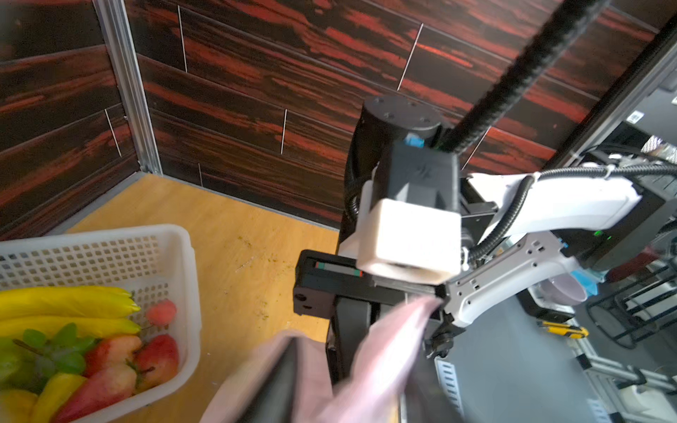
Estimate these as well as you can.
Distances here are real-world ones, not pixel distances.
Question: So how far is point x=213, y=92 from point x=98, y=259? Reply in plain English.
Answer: approx 37.6 cm

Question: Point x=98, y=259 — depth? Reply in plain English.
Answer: It's 38.8 cm away.

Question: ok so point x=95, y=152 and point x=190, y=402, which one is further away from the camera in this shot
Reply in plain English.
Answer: Farther: point x=95, y=152

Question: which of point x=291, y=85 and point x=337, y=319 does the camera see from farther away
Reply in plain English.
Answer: The farther one is point x=291, y=85.

